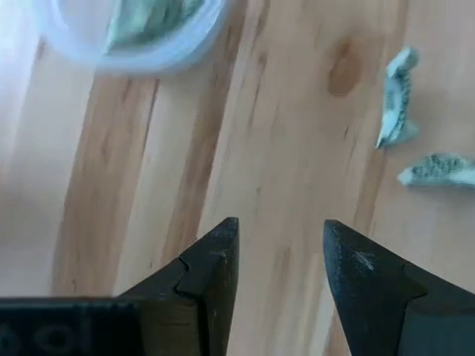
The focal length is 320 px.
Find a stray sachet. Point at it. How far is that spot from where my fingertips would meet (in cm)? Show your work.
Where the fingertips would meet: at (286, 236), depth ≈ 11.0 cm
Stray sachet: at (398, 130), depth ≈ 17.5 cm
Ahead = object depth - fingertip depth = 17.5 - 11.0 = 6.5 cm
Right of the fingertips ≈ 6.8 cm
Down from the fingertips ≈ -4.7 cm
Total distance = √(ahead² + right² + down²) = √(6.5² + 6.8² + (-4.7)²) = 10.5 cm
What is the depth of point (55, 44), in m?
0.169
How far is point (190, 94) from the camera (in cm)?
19.7
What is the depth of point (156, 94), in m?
0.199
